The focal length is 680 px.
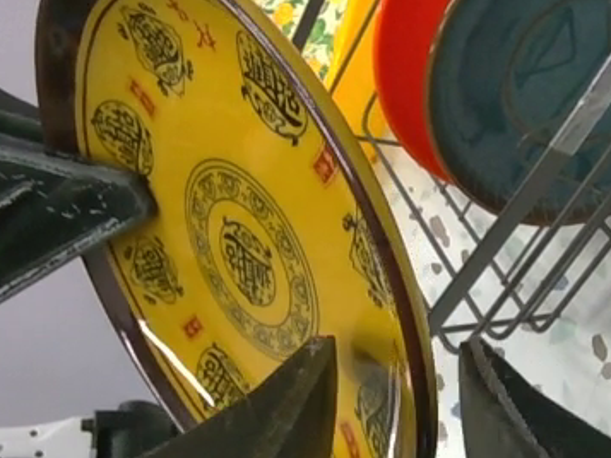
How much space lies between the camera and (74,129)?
20.0 centimetres

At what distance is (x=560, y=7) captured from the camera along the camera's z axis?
252 millimetres

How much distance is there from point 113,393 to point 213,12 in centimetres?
84.1

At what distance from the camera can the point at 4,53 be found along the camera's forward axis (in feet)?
2.530

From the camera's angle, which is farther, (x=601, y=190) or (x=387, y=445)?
(x=601, y=190)

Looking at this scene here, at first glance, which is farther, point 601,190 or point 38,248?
point 601,190

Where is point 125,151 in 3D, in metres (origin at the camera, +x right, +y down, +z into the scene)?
(-0.049, -0.021, 0.197)

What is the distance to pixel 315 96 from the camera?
110 mm

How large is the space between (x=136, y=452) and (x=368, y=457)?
0.462 meters

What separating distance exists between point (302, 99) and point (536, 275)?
28.0 cm

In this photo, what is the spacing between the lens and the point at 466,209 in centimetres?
42.7

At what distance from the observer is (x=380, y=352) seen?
0.136m

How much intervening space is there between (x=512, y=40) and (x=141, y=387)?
0.771 meters

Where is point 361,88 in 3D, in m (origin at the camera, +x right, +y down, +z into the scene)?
(0.044, -0.106, 0.514)

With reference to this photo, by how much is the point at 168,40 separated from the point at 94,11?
2.1cm

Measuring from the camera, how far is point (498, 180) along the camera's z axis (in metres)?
0.289

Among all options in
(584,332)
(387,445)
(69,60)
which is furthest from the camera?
(584,332)

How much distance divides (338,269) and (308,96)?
45mm

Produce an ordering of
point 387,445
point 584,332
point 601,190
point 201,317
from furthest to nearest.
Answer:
point 584,332, point 601,190, point 201,317, point 387,445

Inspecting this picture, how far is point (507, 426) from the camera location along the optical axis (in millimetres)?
87

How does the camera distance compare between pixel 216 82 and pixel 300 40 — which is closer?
pixel 216 82

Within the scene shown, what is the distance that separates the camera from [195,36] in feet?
0.493

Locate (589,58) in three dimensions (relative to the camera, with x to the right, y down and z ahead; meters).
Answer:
(0.114, -0.069, 0.261)
